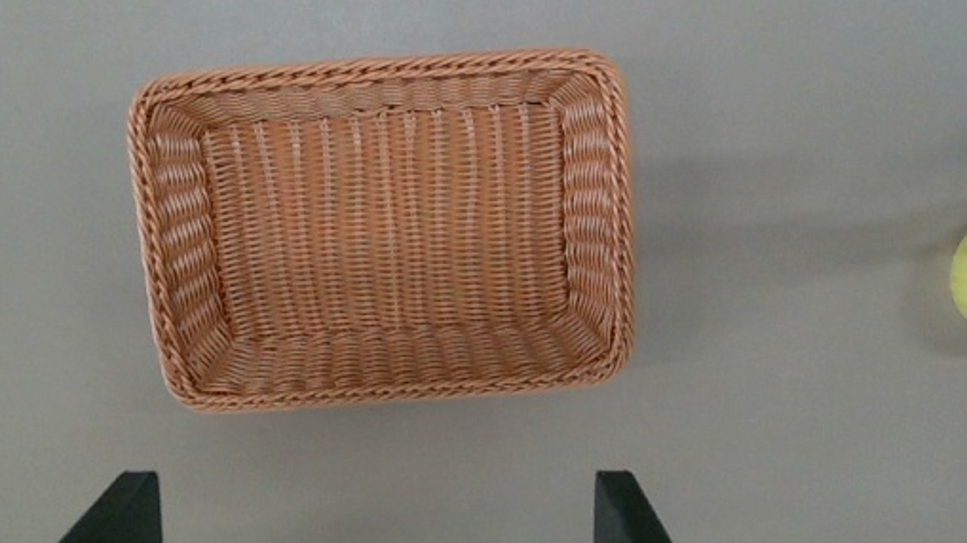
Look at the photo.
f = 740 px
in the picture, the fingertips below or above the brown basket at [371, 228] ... below
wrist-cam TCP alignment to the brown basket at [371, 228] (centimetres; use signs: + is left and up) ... (+3, +1)
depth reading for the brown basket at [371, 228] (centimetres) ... 57
